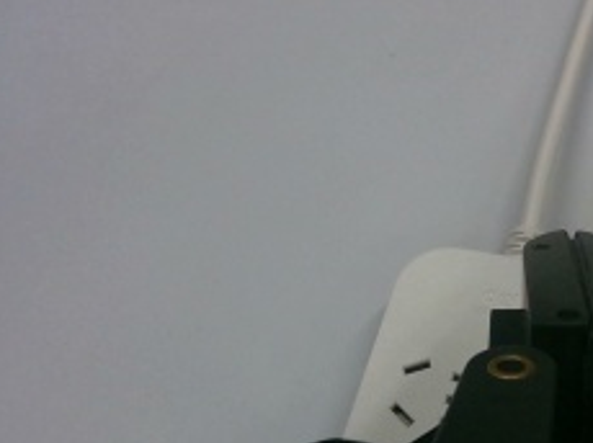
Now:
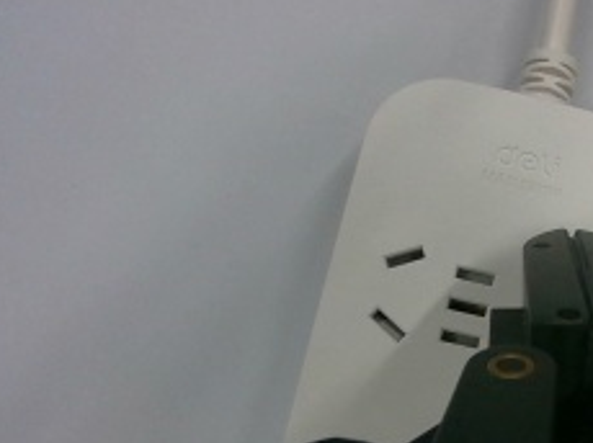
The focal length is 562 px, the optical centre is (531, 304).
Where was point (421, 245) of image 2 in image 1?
[429, 359]
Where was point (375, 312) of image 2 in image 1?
[393, 406]
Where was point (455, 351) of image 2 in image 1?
hidden
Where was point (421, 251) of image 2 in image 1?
[429, 362]
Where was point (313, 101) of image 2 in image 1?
[364, 269]
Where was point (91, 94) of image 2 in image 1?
[215, 270]
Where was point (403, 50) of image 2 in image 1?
[429, 231]
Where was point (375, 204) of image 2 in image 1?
[398, 332]
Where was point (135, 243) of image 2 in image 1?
[230, 371]
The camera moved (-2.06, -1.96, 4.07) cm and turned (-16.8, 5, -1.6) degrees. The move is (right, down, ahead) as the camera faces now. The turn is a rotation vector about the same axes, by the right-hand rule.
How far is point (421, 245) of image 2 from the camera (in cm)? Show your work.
Match in image 1: (429, 359)
Lens distortion: small
Corrected for the turn = (429, 359) rotated by (16.8, -5, 1.6) degrees = (376, 188)
Disparity in y = 188 − 245 = -57 px
Pixels from centre = 188 − 304 = -116 px
Depth = (focal length × move down − pixels from centre × move ahead) ÷ disparity = (562 × (-1.96) − (-116) × 4.07) ÷ (-57) = (-1101.52 − (-472.12)) ÷ (-57) = -629.4 ÷ (-57) = 11.0 cm
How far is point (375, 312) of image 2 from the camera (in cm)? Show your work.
Match in image 1: (393, 406)
Lens distortion: small
Corrected for the turn = (393, 406) rotated by (16.8, -5, 1.6) degrees = (340, 236)
Disparity in y = 236 − 312 = -76 px
Pixels from centre = 236 − 304 = -68 px
Depth = (focal length × move down − pixels from centre × move ahead) ÷ disparity = (562 × (-1.96) − (-68) × 4.07) ÷ (-76) = (-1101.52 − (-276.76)) ÷ (-76) = -824.76 ÷ (-76) = 10.9 cm
